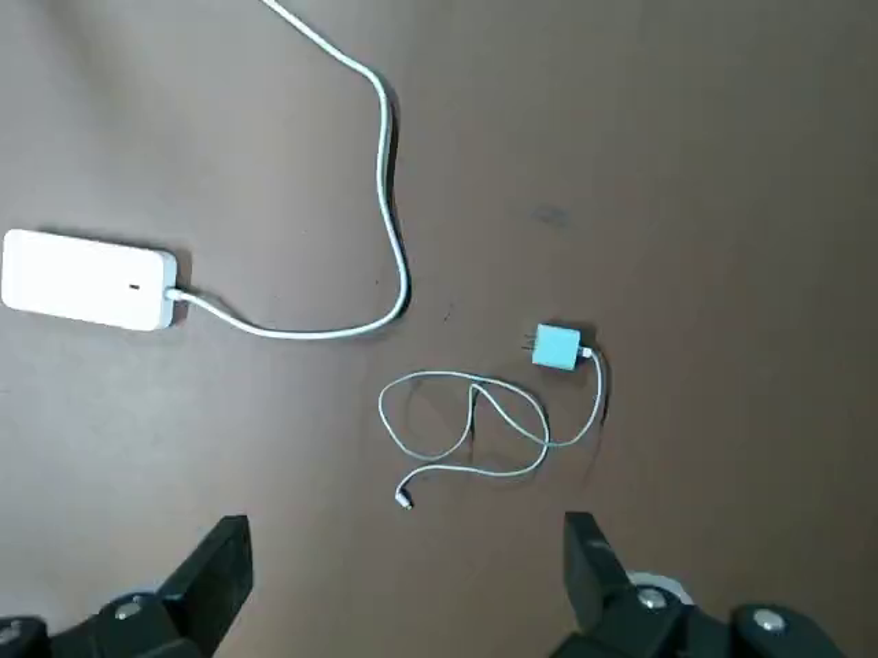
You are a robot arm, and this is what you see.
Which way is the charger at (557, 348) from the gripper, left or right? Confirmed: right.
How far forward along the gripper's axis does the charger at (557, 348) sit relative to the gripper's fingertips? 15.8in from the fingertips.
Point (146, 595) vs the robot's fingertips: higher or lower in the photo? In the photo, point (146, 595) appears lower than the robot's fingertips.
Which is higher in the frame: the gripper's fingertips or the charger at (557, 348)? The charger at (557, 348) is higher in the frame.
